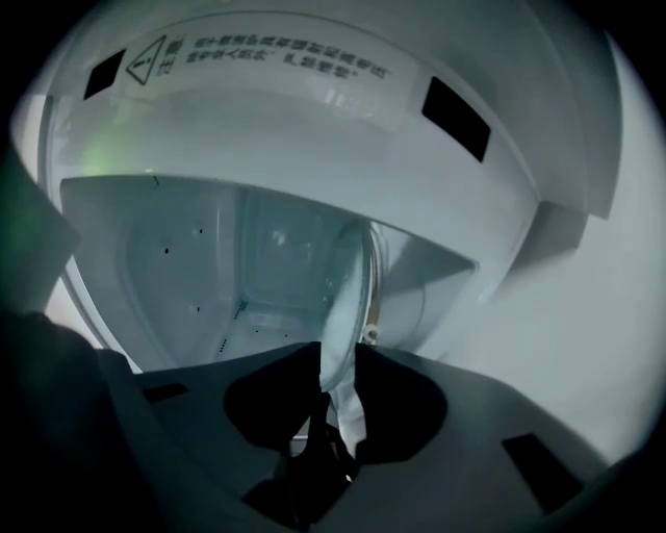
What's the depth to pixel (246, 305) in centimeters? Roughly is fine. Leave out the unit.

31

what is distance of pixel (262, 254) to the camera
Measure in centimeters. Roughly is fine. Leave out the unit.

29

How far is pixel (270, 306) from me, looking through this camera in centimeters? Roughly is fine. Leave out the unit.

33

Could you estimate how far pixel (299, 251) is from the camera in centimeters? Roughly is fine. Leave out the unit.

29

Guess how far pixel (280, 235) is from the lens. Measure in centimeters. Roughly is fine. Leave out the unit.

27

Is pixel (259, 223) or pixel (466, 345) the nearer one?

pixel (466, 345)

What's the length of the vector from pixel (466, 345) to pixel (259, 223) in centimeters? Roughly is fine. Leave out the unit.

32

